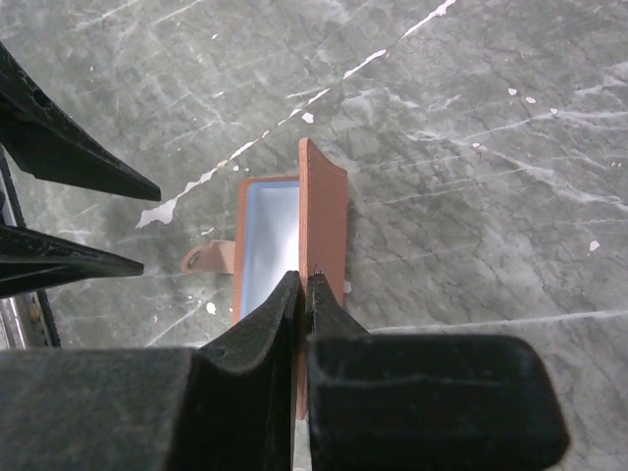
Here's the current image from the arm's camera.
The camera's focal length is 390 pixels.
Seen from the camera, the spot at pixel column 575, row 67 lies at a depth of 20.6 cm.
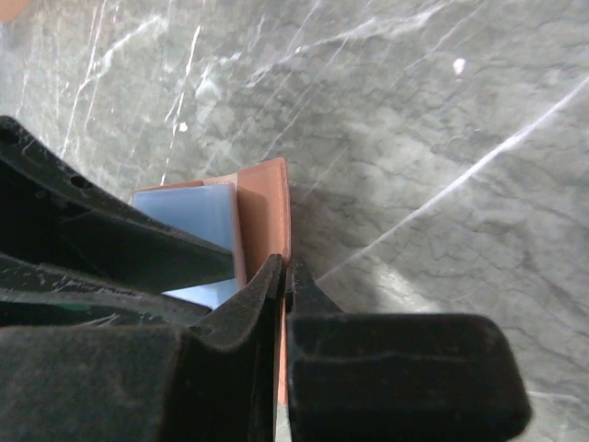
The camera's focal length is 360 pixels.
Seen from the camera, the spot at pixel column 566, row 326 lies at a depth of 12.2 cm.
